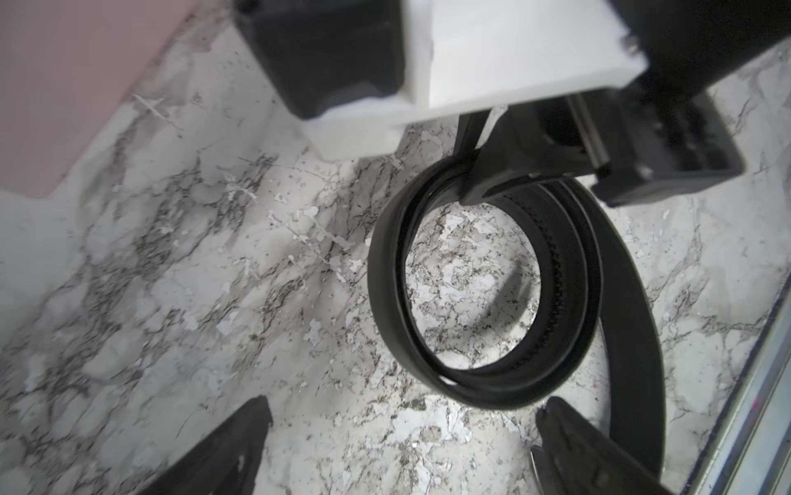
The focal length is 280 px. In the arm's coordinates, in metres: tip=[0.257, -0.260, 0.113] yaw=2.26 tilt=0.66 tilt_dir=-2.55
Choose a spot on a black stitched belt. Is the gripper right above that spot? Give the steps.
Black stitched belt: at (591, 286)
Where the gripper would land: (388, 356)
Offset right in the image: about 0.114 m
Offset up in the image: about 0.042 m
Image right, in the arm's axes = (cos(yaw), sin(yaw)) = (cos(2.26), sin(2.26)) = (-0.636, 0.772)
Image up, in the arm's axes = (-sin(yaw), cos(yaw)) = (-0.772, -0.636)
Move = offset right * image right + offset up * image up = 0.114 * (-0.636, 0.772) + 0.042 * (-0.772, -0.636) = (-0.105, 0.061) m
Goal = tip + move = (0.257, -0.260) + (-0.105, 0.061) = (0.152, -0.199) m
Length of the move = sqrt((-0.105)^2 + 0.061^2) = 0.121 m
Lined up (within 0.02 m)? 0.121 >= 0.02, so no
